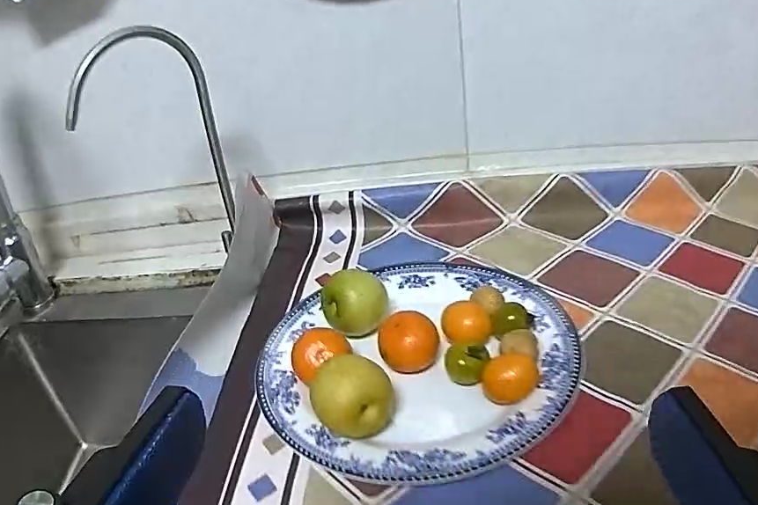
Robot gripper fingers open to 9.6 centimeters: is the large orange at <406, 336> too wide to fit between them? no
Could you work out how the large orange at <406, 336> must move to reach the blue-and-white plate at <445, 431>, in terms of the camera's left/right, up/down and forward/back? 2.4 centimeters to the right, then 5.1 centimeters down, then 4.0 centimeters back
